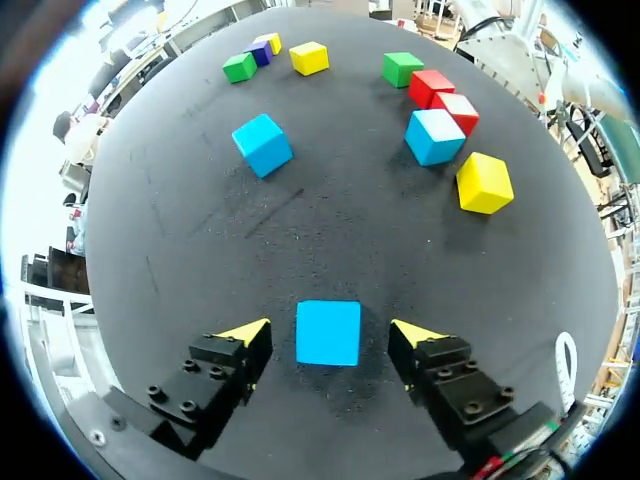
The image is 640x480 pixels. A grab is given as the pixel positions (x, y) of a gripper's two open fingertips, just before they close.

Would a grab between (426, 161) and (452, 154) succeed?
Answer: No

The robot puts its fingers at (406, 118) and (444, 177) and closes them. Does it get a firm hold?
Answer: Yes

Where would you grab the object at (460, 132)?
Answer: [[393, 145], [464, 148]]

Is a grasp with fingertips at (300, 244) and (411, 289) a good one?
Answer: No

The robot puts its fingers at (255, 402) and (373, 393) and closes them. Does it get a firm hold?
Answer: No

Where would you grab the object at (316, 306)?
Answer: [[286, 323], [376, 325]]

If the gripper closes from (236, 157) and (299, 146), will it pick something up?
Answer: Yes

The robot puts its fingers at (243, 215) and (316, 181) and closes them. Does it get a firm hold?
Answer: No

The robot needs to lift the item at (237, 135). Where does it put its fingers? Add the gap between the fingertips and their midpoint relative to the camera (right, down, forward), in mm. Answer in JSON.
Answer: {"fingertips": [[238, 171], [294, 133]], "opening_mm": 52, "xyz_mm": [-49, -71, 145]}

